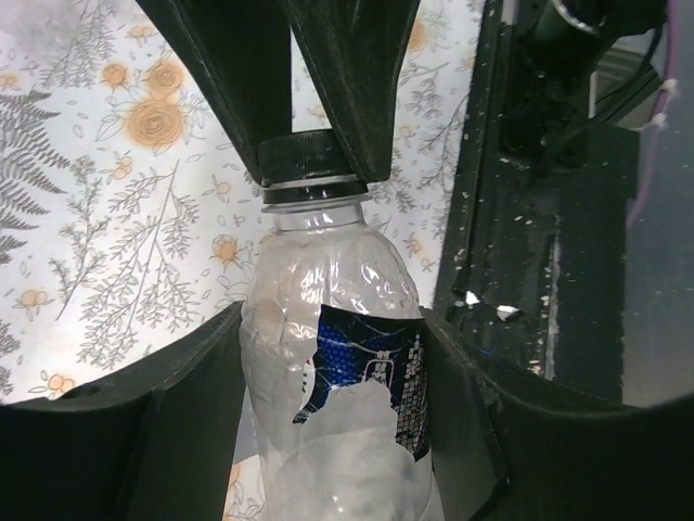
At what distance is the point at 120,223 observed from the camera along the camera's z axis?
0.30 metres

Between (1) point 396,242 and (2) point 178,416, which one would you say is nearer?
(2) point 178,416

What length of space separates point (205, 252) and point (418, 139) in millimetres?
185

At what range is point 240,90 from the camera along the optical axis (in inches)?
4.40

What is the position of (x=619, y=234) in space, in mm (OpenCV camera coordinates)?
(219, -23, 328)

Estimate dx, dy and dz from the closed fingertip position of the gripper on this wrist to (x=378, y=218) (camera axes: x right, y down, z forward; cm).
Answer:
(3.1, -5.2, 16.8)

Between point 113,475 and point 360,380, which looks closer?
point 113,475

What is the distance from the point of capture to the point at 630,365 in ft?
0.99

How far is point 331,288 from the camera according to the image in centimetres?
10.6

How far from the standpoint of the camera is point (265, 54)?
119 mm

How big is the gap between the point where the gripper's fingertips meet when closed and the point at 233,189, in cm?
19.7

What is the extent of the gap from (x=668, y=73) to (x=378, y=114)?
0.41 m

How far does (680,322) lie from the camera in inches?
12.31

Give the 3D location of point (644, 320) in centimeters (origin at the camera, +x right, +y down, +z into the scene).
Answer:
(22.6, 4.1, 31.1)

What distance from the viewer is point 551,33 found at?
0.32 metres

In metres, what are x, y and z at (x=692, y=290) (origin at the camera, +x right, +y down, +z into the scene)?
(0.270, 0.020, 0.320)

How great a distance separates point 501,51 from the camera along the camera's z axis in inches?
14.47

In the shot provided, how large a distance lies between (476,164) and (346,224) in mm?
259

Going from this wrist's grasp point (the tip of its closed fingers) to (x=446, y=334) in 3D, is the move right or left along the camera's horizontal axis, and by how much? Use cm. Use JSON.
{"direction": "right", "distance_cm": 3.1}

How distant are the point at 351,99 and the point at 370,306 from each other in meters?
0.05

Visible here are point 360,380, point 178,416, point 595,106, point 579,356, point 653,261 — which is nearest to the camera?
point 178,416

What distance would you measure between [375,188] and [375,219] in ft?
0.08

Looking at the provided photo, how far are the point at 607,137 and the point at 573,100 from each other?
0.139 feet

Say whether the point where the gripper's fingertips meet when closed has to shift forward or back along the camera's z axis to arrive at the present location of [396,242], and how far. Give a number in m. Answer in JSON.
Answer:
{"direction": "forward", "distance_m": 0.164}

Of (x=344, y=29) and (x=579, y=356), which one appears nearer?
(x=344, y=29)

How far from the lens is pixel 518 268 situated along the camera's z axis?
0.32 m

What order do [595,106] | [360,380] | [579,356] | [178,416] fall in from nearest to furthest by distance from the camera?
[178,416], [360,380], [579,356], [595,106]
